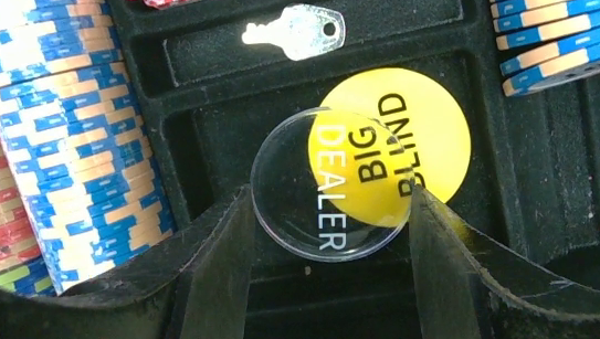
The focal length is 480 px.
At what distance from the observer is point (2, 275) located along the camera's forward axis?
0.500 ft

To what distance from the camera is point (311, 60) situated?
0.144m

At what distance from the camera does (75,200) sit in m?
0.136

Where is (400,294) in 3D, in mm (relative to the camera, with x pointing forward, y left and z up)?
(150, -32, -39)

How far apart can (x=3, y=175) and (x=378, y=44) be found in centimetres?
12.0

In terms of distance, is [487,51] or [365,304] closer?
[487,51]

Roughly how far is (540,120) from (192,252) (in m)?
0.106

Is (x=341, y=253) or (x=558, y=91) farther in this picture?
(x=341, y=253)

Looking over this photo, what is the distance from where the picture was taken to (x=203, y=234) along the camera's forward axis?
0.104 metres

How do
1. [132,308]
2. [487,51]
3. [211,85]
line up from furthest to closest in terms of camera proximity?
[211,85] → [487,51] → [132,308]

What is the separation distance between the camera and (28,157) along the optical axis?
0.134 metres

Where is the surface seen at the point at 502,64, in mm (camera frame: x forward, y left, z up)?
(120, -53, 27)

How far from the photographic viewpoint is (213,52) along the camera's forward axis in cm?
15.4

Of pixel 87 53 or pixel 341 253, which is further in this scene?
pixel 341 253

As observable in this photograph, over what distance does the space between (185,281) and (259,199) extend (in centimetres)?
7.4

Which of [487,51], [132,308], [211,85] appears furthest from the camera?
[211,85]

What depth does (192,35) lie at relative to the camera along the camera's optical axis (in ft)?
0.505

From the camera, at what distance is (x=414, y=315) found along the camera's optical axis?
14.3 cm

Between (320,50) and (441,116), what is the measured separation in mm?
42

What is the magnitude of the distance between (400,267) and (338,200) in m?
0.032

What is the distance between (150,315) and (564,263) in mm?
128

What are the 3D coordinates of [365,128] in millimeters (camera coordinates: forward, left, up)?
(146, -20, 13)

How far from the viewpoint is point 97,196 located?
0.137 metres
